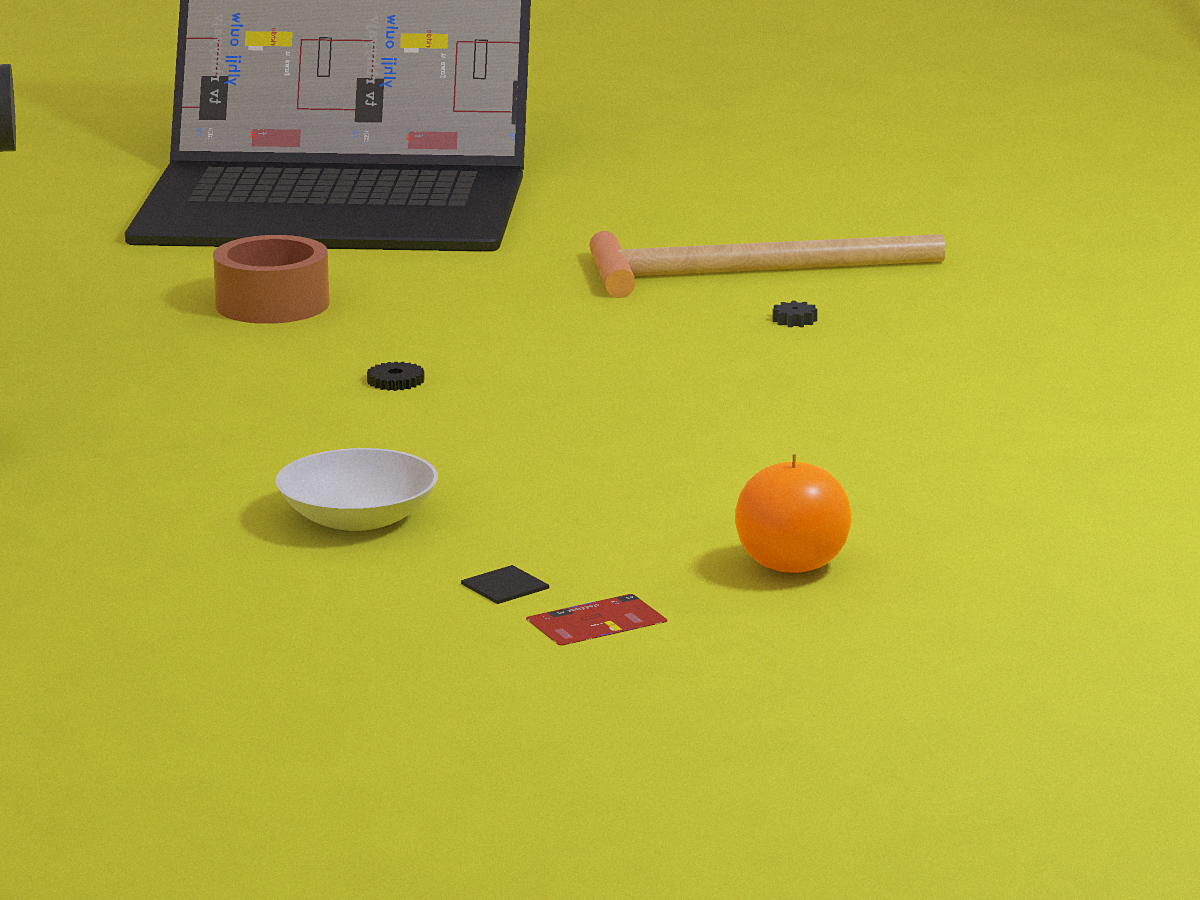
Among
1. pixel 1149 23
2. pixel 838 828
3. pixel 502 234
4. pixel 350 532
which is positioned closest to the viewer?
pixel 838 828

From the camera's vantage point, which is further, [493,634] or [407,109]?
[407,109]

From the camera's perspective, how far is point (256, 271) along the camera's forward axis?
10.096 feet

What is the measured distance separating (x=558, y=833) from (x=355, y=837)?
0.125 meters

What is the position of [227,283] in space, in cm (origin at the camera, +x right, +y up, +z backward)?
(-32.2, 14.4, -309.6)

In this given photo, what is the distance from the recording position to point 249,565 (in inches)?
102.49

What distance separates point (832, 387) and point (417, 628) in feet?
1.873

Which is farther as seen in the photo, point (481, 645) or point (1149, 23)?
point (1149, 23)

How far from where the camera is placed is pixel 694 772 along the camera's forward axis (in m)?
2.288

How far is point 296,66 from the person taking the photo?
3517 mm

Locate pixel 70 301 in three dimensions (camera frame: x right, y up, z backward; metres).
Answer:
(-0.466, 0.131, -3.152)

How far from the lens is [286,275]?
3081 mm

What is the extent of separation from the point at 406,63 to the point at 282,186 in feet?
0.632

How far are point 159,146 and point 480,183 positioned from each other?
36.9 centimetres

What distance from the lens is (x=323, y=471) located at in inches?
107.09

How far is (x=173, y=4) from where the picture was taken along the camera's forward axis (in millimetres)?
4123

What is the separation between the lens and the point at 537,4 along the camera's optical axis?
4111 mm
